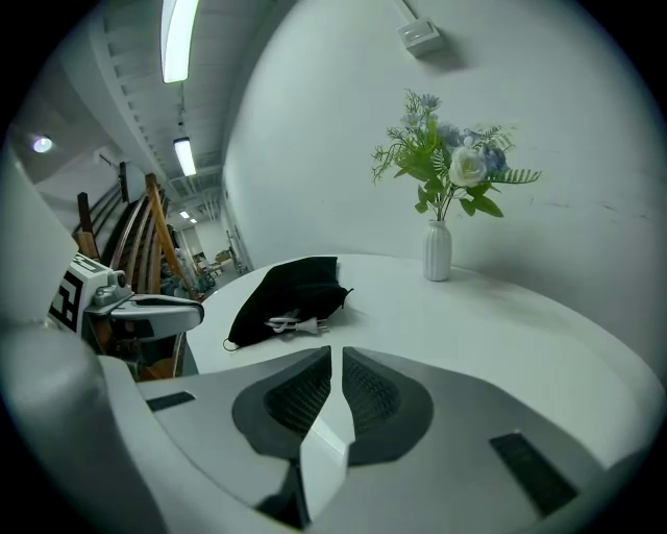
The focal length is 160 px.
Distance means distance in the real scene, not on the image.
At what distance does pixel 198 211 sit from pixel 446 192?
5396 mm

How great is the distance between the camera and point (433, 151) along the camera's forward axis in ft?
0.581

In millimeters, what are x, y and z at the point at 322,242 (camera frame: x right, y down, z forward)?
(-67, -131, 780)

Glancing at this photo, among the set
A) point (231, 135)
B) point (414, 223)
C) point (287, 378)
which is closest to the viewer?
point (287, 378)

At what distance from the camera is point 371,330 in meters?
0.236

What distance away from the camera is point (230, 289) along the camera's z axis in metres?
0.552

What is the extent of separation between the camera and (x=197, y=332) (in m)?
0.313

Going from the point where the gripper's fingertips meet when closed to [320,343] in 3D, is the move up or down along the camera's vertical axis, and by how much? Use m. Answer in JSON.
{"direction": "down", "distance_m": 0.064}

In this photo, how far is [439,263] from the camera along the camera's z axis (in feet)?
0.969

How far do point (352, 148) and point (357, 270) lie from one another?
404mm

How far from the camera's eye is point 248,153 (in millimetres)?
1172

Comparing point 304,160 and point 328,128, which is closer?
point 328,128

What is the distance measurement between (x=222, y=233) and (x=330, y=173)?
4714 mm

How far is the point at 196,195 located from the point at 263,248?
138.56 inches

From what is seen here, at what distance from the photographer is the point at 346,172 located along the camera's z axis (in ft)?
1.669

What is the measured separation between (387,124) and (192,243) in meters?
5.203

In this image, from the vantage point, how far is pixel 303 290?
268 millimetres

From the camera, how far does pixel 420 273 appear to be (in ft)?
1.189

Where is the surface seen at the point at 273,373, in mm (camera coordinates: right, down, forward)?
(-29, 50, 64)

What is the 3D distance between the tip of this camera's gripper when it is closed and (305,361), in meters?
0.027

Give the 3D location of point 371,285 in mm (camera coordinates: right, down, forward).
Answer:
(84, 39, 366)

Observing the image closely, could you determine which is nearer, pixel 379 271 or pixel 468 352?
pixel 468 352

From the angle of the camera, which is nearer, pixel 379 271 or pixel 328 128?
pixel 379 271

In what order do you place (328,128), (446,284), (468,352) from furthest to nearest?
(328,128), (446,284), (468,352)

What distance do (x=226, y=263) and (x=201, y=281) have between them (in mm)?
1151

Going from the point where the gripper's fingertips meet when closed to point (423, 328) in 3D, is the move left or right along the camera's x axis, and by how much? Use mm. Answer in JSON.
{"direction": "right", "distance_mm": 140}

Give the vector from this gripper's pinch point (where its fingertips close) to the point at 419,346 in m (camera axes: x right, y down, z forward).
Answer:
(0.120, 0.052, 0.080)
